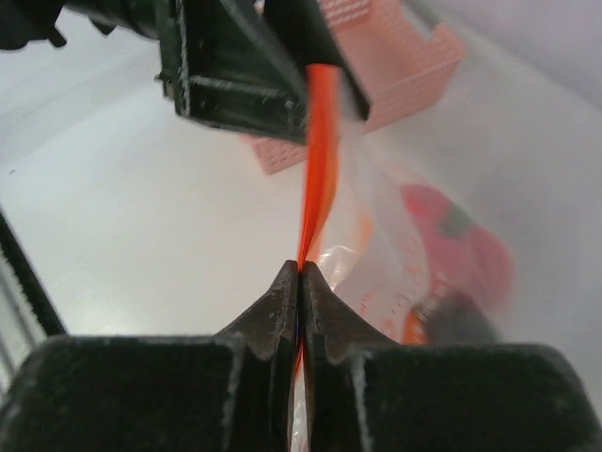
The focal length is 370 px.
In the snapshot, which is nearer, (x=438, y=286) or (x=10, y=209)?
(x=438, y=286)

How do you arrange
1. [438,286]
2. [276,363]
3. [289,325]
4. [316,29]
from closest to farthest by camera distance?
1. [276,363]
2. [289,325]
3. [316,29]
4. [438,286]

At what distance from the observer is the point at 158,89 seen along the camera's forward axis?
554 mm

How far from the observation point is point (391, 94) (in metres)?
0.44

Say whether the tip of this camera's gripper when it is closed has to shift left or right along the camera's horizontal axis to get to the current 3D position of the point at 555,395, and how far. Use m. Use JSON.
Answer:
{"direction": "right", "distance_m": 0.023}

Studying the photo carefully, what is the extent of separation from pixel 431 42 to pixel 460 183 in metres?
0.19

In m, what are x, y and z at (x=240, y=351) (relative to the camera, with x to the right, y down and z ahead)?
(-0.006, 0.011, 0.033)

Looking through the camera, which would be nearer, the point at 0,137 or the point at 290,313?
the point at 290,313

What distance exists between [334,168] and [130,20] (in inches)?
6.05

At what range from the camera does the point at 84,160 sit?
509 millimetres

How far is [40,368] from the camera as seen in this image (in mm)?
33

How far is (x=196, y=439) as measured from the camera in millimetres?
29

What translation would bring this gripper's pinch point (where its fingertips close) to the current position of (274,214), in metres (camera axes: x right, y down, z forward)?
(-0.035, -0.031, 0.307)

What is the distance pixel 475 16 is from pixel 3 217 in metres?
0.74

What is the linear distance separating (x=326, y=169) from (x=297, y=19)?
0.377 ft

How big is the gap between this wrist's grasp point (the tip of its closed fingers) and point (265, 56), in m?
0.10

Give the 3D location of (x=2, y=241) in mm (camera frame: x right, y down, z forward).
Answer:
(-388, 20, 468)

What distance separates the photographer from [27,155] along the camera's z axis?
1.705 feet

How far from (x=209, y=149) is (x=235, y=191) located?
7.9 cm

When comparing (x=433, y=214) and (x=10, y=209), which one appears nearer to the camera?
(x=433, y=214)

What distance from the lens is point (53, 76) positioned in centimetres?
58.1

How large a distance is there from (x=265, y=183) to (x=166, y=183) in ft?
0.43

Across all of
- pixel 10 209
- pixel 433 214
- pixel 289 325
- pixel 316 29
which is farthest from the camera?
pixel 10 209

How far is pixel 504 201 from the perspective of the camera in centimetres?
44.3

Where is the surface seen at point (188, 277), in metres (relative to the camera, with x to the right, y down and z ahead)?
(-0.135, 0.060, 0.430)

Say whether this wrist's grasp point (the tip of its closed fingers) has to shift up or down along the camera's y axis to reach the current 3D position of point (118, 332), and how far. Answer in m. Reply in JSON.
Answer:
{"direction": "down", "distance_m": 0.103}

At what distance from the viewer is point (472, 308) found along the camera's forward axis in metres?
0.39
